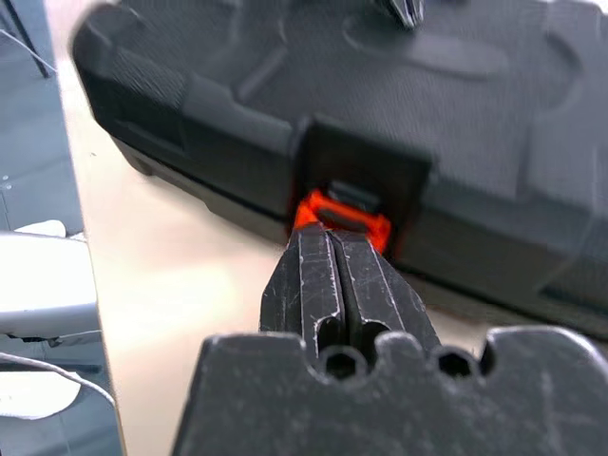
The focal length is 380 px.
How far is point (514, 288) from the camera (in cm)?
10.2
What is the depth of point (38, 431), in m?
0.714
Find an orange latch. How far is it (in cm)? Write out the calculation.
Pixel: (340, 216)
Endpoints: (297, 206), (391, 234)
Size in pixels = √((391 - 297)² + (234 - 206)²) = 98 px
Physical size ≈ 2.9 cm
Distance from the camera = focal length × physical size / size in pixels = 380 × 2.9 / 98 = 11.2 cm
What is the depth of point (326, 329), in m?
0.061
